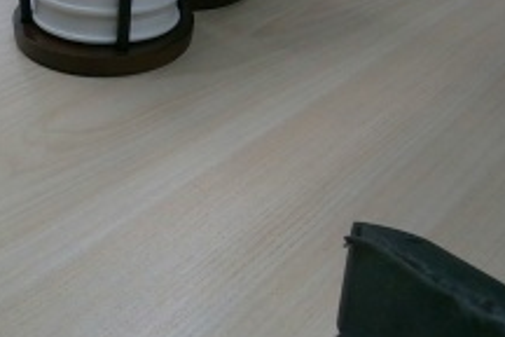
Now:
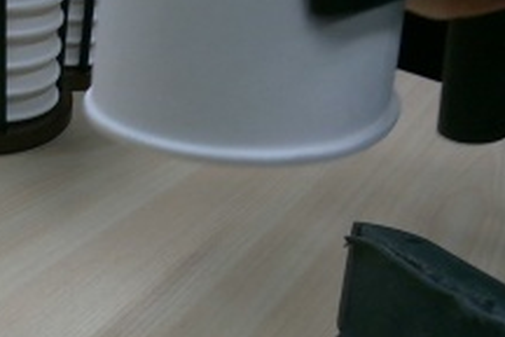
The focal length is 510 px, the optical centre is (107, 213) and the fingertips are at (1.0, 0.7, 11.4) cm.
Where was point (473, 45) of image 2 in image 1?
out of view
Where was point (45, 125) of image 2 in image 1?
[166, 45]
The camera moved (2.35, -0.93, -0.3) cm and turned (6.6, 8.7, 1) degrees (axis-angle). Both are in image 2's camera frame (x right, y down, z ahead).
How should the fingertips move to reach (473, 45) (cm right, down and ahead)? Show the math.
In image 1: out of view, so can't triangulate
Estimated depth ≈ 17.0 cm
Right of the camera ≈ 12.4 cm
Down from the camera ≈ -5.7 cm
From the fingertips = (right, down, depth) - fingertips = (12.4, -5.7, 17.0) - (1.0, 0.7, 11.4) = (11.4, -6.4, 5.6) cm
If I closed now, would that point be between the fingertips? no
